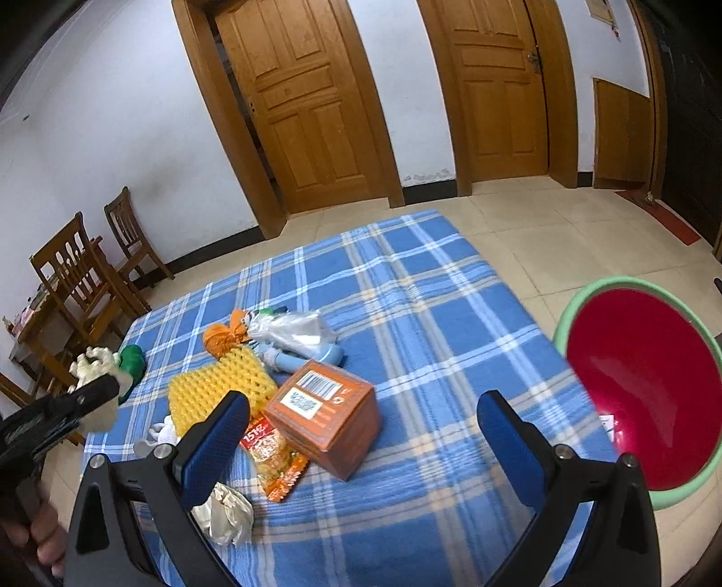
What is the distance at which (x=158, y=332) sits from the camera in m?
0.336

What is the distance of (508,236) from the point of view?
1.195 meters

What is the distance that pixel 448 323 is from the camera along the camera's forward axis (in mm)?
214

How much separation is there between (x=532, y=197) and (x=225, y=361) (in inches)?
74.33

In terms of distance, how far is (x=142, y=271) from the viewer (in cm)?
194.2

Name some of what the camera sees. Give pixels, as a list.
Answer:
- red basin (650,389)

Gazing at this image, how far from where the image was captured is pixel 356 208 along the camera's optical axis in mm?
1802

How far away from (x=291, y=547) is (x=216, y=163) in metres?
1.931

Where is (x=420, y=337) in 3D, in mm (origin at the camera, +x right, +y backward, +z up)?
(46, -211, -18)

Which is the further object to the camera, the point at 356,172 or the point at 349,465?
the point at 356,172

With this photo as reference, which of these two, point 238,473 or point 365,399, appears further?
point 238,473

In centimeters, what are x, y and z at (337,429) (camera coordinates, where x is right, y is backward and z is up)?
(-1.1, -11.9, -5.3)

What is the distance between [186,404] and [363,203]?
1.879 m

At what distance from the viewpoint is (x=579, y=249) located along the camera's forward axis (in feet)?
3.282

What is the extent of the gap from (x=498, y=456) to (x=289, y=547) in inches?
5.31

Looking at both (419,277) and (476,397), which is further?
(419,277)

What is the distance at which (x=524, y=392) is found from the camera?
0.154 metres

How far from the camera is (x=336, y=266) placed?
31.6 cm
